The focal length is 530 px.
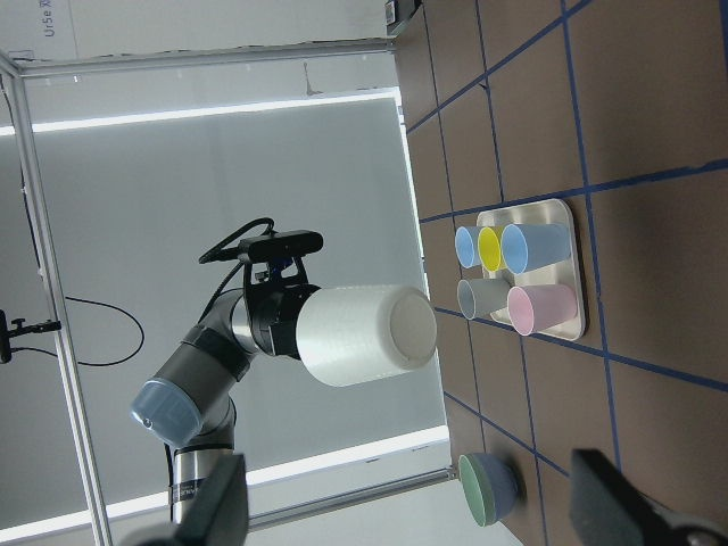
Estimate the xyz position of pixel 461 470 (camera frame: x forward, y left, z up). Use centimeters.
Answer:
(121.6, -21.8, -45.4)

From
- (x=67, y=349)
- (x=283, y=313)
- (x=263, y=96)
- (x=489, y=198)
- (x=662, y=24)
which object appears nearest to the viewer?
(x=283, y=313)

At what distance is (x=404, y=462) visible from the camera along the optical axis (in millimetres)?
1837

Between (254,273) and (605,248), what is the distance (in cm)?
47.6

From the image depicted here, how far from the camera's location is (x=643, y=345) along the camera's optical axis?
68.5cm

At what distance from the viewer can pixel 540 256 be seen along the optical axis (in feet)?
2.52

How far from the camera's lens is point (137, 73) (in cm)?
130.5

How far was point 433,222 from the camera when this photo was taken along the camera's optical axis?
132.7 cm

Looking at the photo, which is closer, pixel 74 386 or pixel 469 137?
pixel 469 137

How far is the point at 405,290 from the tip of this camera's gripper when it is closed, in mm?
256

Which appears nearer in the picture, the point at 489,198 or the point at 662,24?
the point at 662,24

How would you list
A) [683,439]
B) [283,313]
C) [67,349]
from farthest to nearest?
[67,349] → [683,439] → [283,313]

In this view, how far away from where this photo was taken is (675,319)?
626 mm

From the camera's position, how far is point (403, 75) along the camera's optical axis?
1.36 m

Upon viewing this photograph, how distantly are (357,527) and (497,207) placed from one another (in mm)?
1379

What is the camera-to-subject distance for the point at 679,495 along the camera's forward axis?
0.66m

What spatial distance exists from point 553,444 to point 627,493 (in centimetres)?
91.1

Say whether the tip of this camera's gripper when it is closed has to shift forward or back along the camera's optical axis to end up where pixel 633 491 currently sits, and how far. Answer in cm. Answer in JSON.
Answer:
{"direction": "back", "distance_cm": 4.1}

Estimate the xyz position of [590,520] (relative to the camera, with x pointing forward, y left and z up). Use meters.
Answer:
(0.132, -0.056, -0.062)

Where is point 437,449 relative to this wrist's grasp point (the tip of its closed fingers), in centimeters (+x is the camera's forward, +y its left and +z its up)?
(169.6, -23.7, -56.3)

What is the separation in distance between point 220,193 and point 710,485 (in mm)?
1573

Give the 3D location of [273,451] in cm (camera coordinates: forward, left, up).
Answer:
(178.4, 31.3, -60.0)

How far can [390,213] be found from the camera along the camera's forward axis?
1947 millimetres

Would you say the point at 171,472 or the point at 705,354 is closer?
the point at 705,354

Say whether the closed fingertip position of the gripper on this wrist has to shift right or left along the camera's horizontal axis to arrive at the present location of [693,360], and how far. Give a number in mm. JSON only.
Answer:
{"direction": "right", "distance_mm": 366}

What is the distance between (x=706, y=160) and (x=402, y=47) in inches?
37.09

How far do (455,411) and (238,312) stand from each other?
3.201 ft
